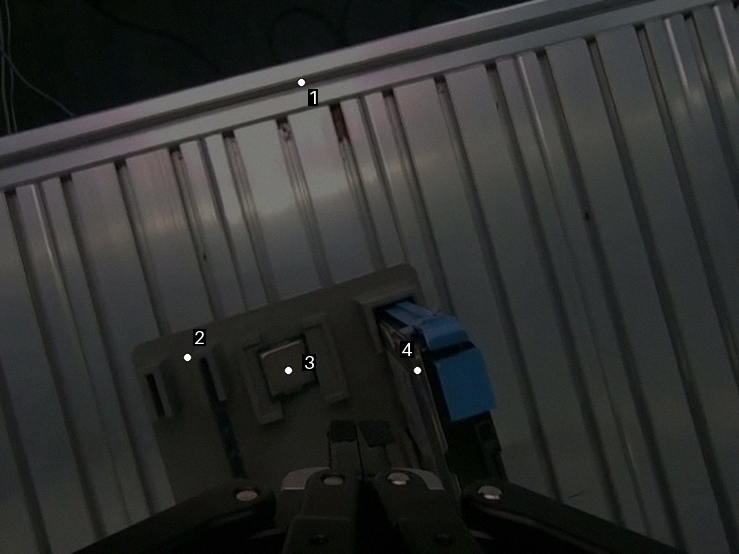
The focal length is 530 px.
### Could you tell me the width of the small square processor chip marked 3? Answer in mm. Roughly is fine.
roughly 32 mm

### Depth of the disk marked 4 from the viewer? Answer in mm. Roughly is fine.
roughly 236 mm

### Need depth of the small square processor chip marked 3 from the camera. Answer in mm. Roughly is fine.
roughly 356 mm

